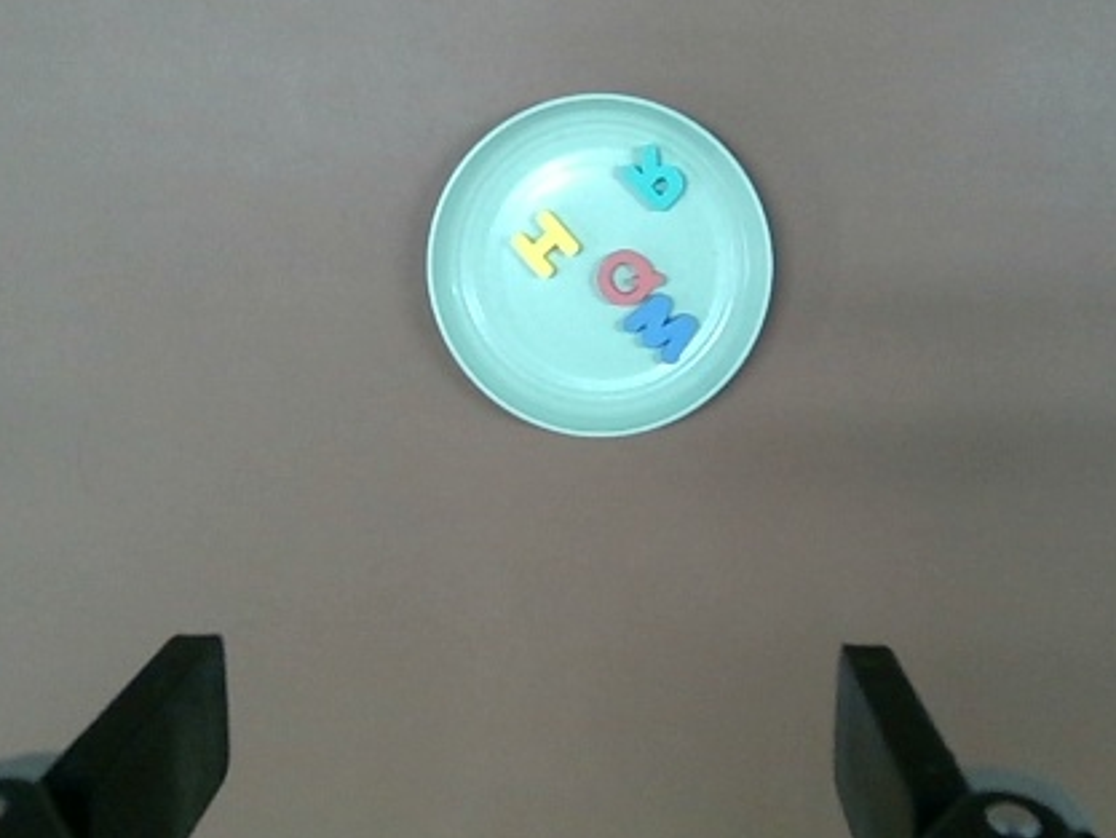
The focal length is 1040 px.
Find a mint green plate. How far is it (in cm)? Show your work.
Location: (541, 344)
Endpoints: (429, 265), (772, 265)
Size in the image = 772 - 429 = 343 px
Physical size: about 19.9 cm
Distance = focal length * physical size / size in the image = 1040 * 19.9 / 343 = 60.3 cm
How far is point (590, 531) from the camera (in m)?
0.649
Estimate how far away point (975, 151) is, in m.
0.610
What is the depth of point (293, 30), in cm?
61.1
